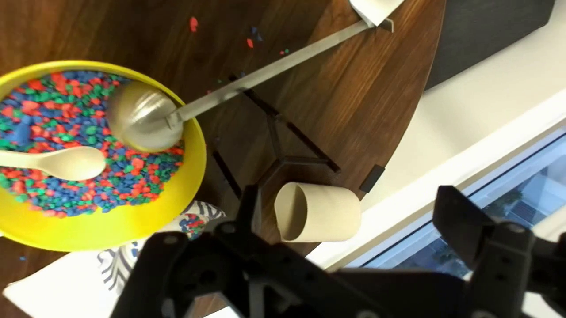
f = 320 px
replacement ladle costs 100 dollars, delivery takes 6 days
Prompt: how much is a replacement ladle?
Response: a replacement ladle costs 100 dollars.

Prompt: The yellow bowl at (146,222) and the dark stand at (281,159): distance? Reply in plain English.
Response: ~15.0 centimeters

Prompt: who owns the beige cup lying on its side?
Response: i can't tell who owns it from the photo.

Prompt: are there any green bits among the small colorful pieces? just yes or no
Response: yes

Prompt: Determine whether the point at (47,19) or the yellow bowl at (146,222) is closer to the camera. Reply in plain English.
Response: That would be the point at (47,19).

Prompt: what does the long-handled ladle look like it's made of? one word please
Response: metal

